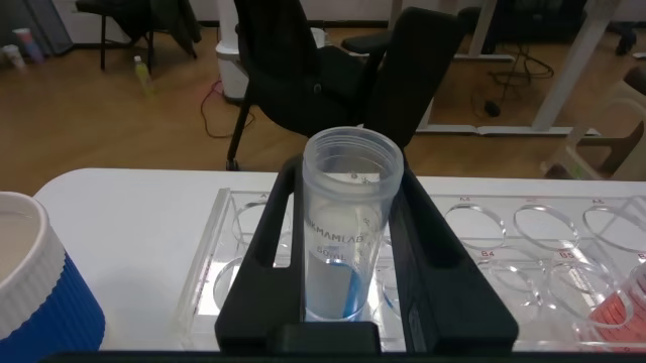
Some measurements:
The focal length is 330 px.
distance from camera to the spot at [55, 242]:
14.1 centimetres
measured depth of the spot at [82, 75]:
213.4 centimetres
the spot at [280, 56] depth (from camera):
83.1 centimetres
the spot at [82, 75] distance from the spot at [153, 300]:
253.5 centimetres
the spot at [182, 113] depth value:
176.1 centimetres
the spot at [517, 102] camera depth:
183.9 centimetres
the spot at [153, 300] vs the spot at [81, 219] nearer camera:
the spot at [153, 300]
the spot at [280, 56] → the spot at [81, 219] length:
67.7 centimetres
